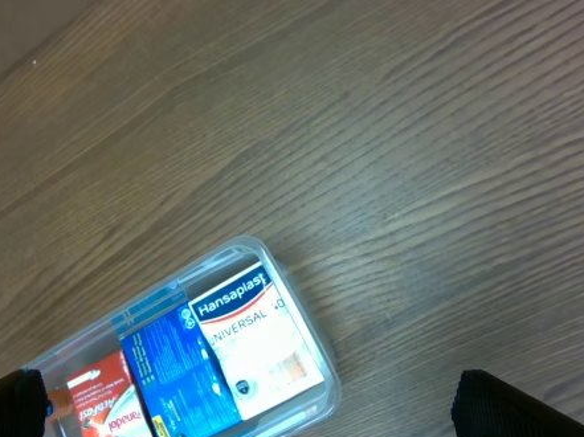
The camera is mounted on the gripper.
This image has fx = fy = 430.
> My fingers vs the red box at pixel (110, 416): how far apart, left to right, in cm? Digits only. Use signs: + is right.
-12.4
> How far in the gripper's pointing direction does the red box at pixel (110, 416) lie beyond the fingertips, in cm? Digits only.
21.6
